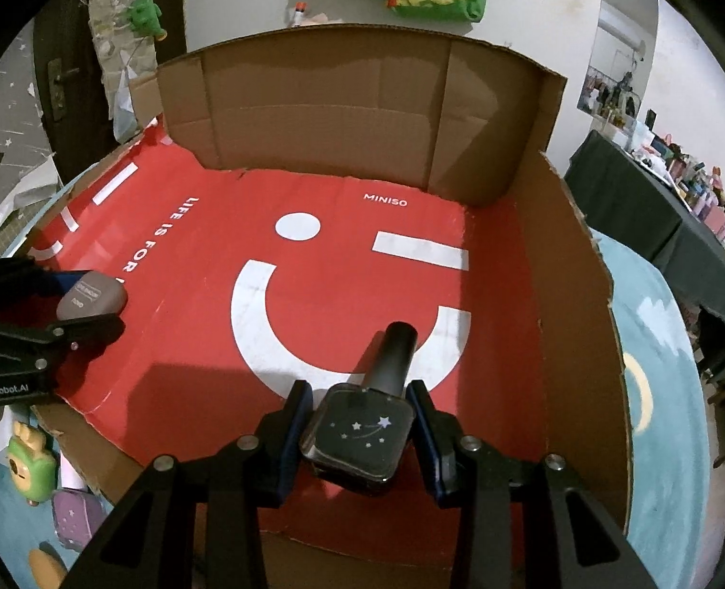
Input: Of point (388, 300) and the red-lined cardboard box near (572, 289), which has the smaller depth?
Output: the red-lined cardboard box near (572, 289)
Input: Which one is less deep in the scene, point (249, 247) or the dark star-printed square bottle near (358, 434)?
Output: the dark star-printed square bottle near (358, 434)
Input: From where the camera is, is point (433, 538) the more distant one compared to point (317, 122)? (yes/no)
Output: no
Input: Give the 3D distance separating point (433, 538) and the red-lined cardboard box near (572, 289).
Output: 4.5 inches
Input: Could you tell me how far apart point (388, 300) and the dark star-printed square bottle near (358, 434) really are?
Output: 3.5 inches
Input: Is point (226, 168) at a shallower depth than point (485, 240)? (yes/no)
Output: no
